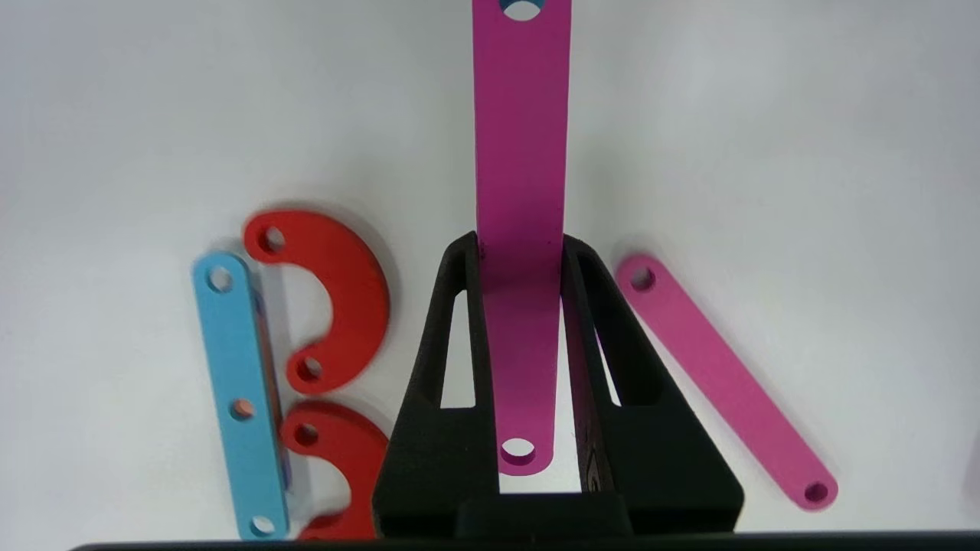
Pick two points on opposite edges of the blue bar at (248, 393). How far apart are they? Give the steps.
True span ≈ 2.2 cm
Endpoints: (214, 400), (270, 390)
Span in the image = √((270 − 214)² + (400 − 390)²) = 57 px
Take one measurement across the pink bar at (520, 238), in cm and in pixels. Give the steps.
True span ≈ 2.0 cm
Endpoints: (478, 238), (563, 238)
Span in the image = 563 − 478 = 85 px
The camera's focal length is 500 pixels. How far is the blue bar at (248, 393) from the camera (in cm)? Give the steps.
Depth = focal length × true span ÷ span in the image = 500 × 2.2 ÷ 57 = 19.3 cm
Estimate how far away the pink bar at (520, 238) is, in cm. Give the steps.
Depth = focal length × true span ÷ span in the image = 500 × 2.0 ÷ 85 = 11.8 cm
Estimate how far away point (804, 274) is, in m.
0.18
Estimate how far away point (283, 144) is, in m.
0.18
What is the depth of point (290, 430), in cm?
18.9
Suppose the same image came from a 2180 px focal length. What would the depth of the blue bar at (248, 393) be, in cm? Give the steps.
Depth = focal length × true span ÷ span in the image = 2180 × 2.2 ÷ 57 = 84.1 cm
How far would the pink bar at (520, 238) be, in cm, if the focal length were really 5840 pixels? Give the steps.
Depth = focal length × true span ÷ span in the image = 5840 × 2.0 ÷ 85 = 137.4 cm
